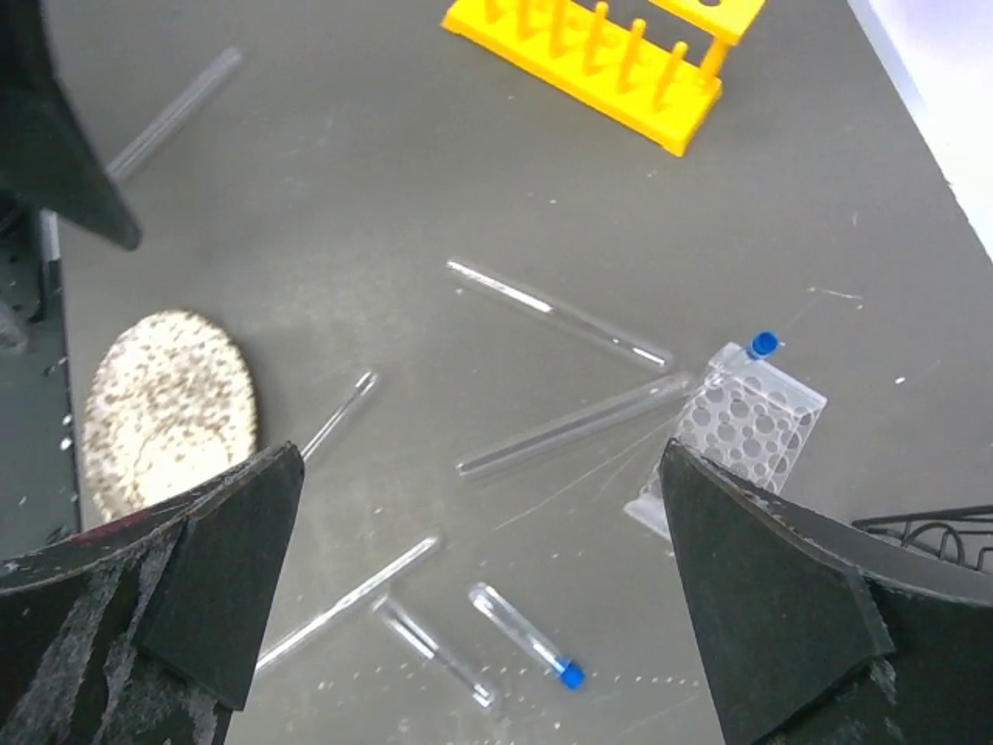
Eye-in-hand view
Suppose the blue-capped vial at (522, 632) and the round speckled disc at (171, 407) swapped spots. In the image, which side of the round speckled disc at (171, 407) would the blue-capped vial at (522, 632) then be on: left or right? Left.
With y growing downward, would a filter keeping objects whose y is greater than the y of the blue-capped vial at (522, 632) keep the round speckled disc at (171, 407)? No.
To stop the blue-capped vial at (522, 632) from being pushed sideways into the round speckled disc at (171, 407), which side of the blue-capped vial at (522, 632) should a stopper go on, right or left, as the camera sees it? Left.
Plotting raw top-origin pixel (x, y) centers on a standard y-up chart, which point sits nearer the chart's top, the blue-capped vial at (522, 632) or the round speckled disc at (171, 407)? The blue-capped vial.
